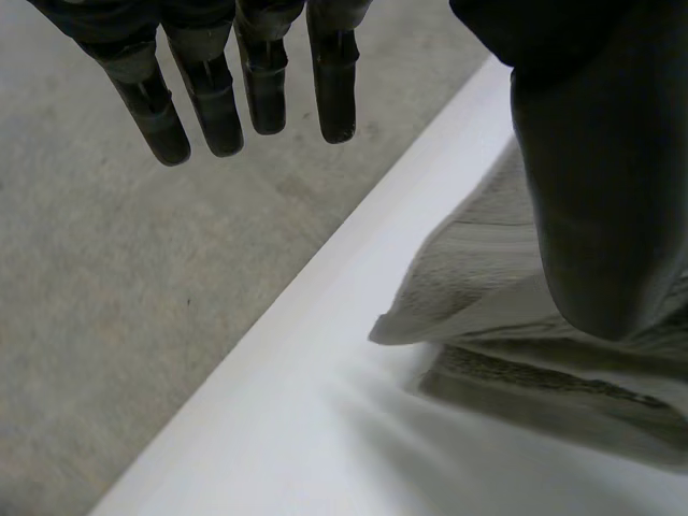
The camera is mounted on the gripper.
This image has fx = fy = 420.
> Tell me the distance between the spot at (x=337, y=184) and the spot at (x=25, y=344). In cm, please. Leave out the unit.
51
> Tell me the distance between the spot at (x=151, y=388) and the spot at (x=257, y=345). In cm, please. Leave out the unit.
18
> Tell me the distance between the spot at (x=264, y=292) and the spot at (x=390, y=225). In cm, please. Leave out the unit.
24
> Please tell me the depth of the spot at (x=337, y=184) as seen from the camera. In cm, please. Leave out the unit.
72
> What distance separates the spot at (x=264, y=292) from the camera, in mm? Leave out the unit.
679
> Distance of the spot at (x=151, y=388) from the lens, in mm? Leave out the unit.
619
